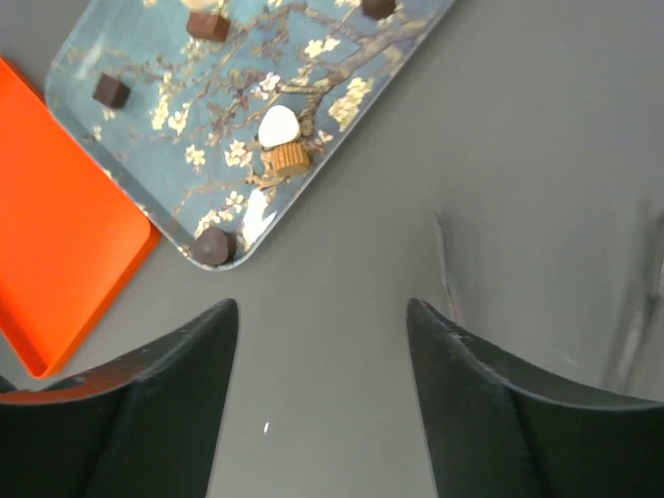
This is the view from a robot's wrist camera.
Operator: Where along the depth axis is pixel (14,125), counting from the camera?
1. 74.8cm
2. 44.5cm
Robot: 2
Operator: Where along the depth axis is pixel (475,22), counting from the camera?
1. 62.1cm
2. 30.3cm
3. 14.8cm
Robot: 2
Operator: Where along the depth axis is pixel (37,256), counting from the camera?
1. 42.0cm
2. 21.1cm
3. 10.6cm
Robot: 1
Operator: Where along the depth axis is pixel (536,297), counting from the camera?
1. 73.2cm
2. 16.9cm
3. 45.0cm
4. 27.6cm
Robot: 4
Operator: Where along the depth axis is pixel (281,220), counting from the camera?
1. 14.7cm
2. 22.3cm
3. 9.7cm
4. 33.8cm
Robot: 4
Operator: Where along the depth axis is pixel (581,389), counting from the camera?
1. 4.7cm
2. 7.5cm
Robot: 2
